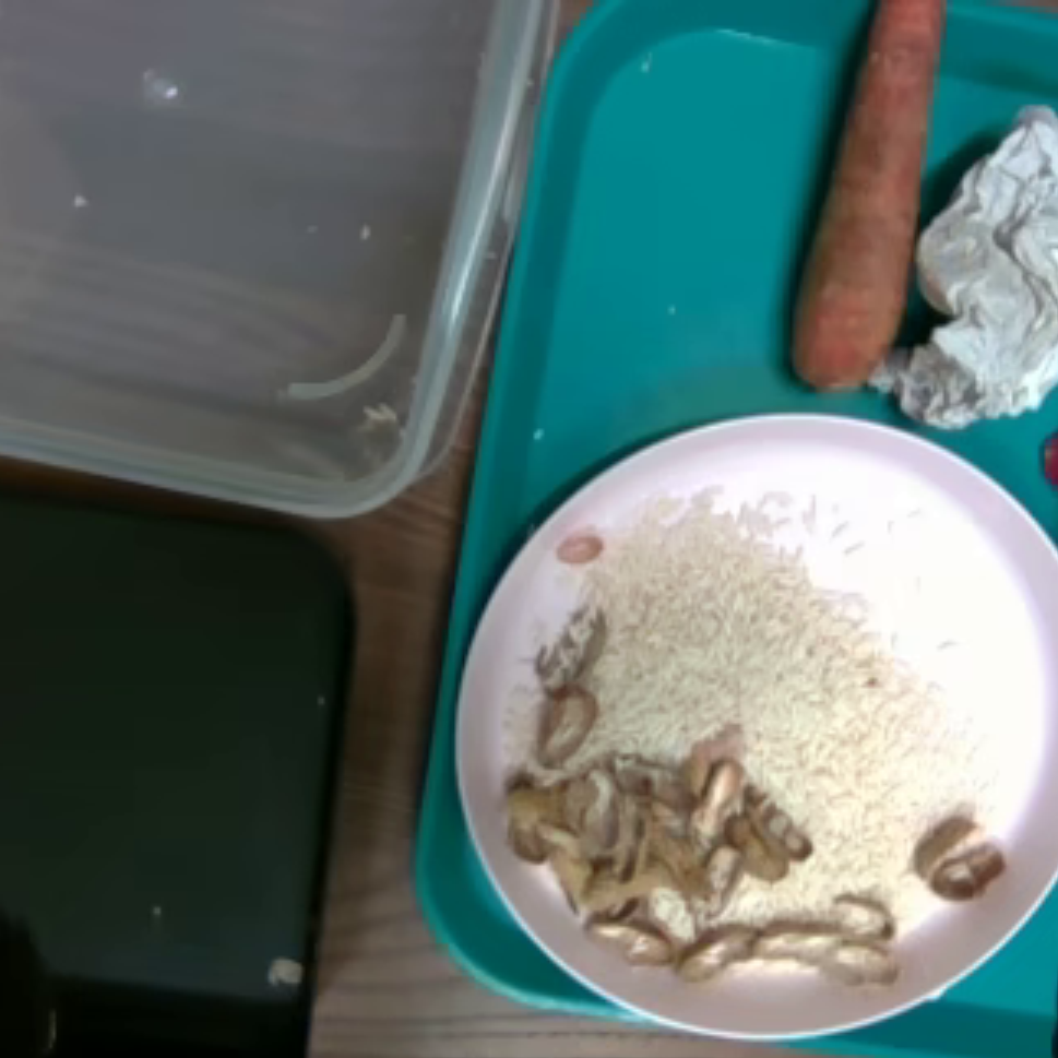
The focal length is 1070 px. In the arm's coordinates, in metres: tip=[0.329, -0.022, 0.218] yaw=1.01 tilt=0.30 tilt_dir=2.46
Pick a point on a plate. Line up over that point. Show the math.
Plate: at (915, 538)
Going straight down, the gripper lands at: (525, 596)
Gap right in the image ~ 0.113 m
Gap up in the image ~ 0.018 m
Image right, in the arm's axes = (cos(yaw), sin(yaw)) = (cos(1.01), sin(1.01)) = (0.532, 0.847)
Image up, in the arm's axes = (-sin(yaw), cos(yaw)) = (-0.847, 0.532)
Move = gap right * image right + gap up * image up = 0.113 * (0.532, 0.847) + 0.018 * (-0.847, 0.532) = (0.045, 0.105) m
New position = tip + move = (0.329, -0.022) + (0.045, 0.105) = (0.374, 0.083) m
Distance to move = sqrt(0.045**2 + 0.105**2) = 0.114 m
Already lined up (within 0.02 m)? 0.114 >= 0.02, so no
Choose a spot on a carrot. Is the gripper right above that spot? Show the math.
Carrot: at (856, 276)
Going straight down, the gripper lands at: (525, 596)
Gap right in the image ~ 0.085 m
Gap up in the image ~ 0.087 m
Image right, in the arm's axes = (cos(yaw), sin(yaw)) = (cos(1.01), sin(1.01)) = (0.532, 0.847)
Image up, in the arm's axes = (-sin(yaw), cos(yaw)) = (-0.847, 0.532)
Move = gap right * image right + gap up * image up = 0.085 * (0.532, 0.847) + 0.087 * (-0.847, 0.532) = (-0.028, 0.118) m
New position = tip + move = (0.329, -0.022) + (-0.028, 0.118) = (0.301, 0.096) m
Distance to move = sqrt((-0.028)**2 + 0.118**2) = 0.121 m
Lined up (within 0.02 m)? 0.121 >= 0.02, so no
